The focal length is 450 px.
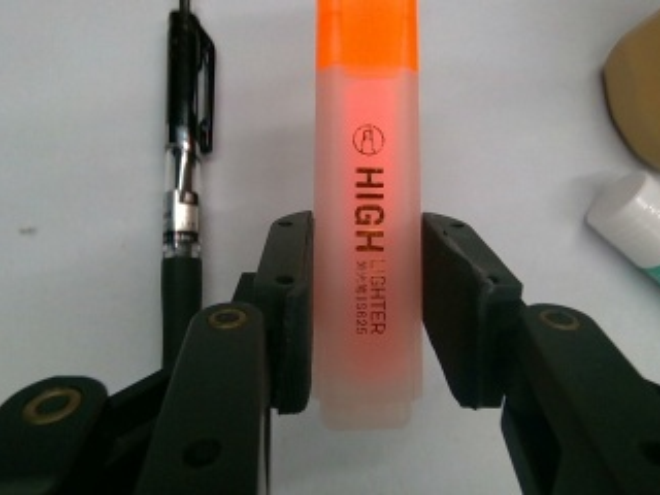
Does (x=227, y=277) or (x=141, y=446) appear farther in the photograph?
(x=227, y=277)

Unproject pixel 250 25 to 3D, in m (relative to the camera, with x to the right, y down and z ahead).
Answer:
(-0.029, -0.082, 0.165)

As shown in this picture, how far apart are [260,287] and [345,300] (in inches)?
0.92

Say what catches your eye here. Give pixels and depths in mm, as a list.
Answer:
- orange highlighter [368,207]: 93 mm
- black pen [180,155]: 141 mm

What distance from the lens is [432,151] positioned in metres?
0.167

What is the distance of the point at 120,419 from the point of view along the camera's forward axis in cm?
6.5

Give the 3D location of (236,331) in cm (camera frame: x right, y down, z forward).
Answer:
(-1.4, 1.3, 7.0)

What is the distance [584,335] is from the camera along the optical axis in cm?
6.9

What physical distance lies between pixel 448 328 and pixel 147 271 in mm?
96

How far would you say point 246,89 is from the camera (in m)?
0.159

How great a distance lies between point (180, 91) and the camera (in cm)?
14.5

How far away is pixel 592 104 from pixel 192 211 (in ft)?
0.552

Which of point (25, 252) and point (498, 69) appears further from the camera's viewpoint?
point (498, 69)

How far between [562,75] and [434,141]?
0.070 meters

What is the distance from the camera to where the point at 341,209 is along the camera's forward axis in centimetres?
9.3

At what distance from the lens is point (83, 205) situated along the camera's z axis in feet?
0.461

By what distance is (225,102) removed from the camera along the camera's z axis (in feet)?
0.515

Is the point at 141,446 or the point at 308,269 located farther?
the point at 308,269
